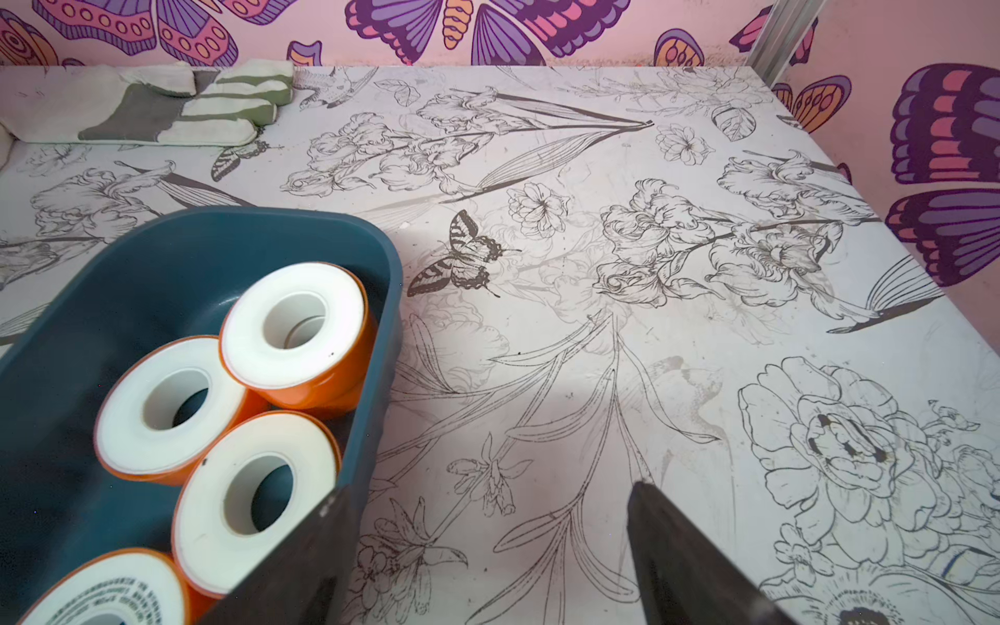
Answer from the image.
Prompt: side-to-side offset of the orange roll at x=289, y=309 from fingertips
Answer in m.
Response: About 0.110 metres to the left, I think.

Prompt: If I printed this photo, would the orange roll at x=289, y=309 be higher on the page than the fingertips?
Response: Yes.

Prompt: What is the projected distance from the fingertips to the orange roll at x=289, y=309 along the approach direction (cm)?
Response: Looks like 10.4 centimetres.

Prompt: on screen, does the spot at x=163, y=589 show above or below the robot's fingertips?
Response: The spot at x=163, y=589 appears below the robot's fingertips in the photo.

